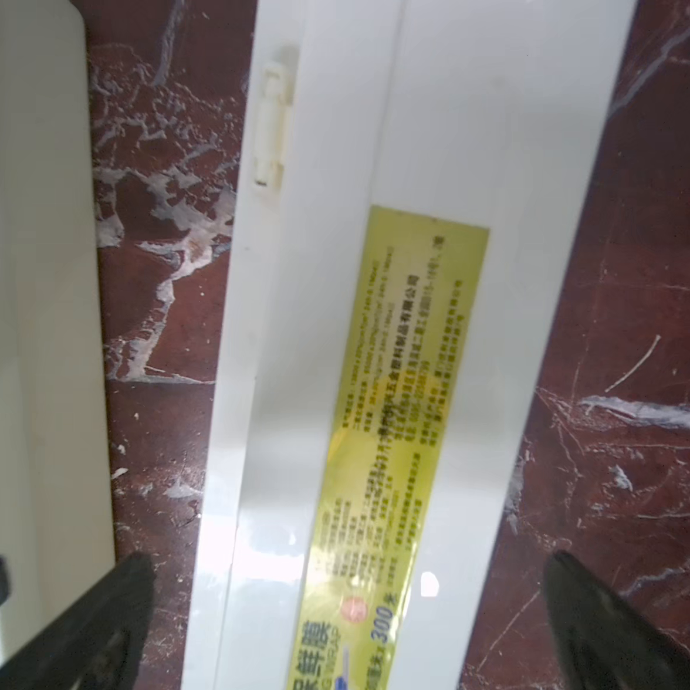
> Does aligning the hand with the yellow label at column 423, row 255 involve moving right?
yes
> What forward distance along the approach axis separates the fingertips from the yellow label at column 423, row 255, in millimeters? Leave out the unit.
37
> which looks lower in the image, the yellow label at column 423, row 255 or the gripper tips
the gripper tips
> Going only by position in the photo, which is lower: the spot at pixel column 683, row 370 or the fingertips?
the fingertips
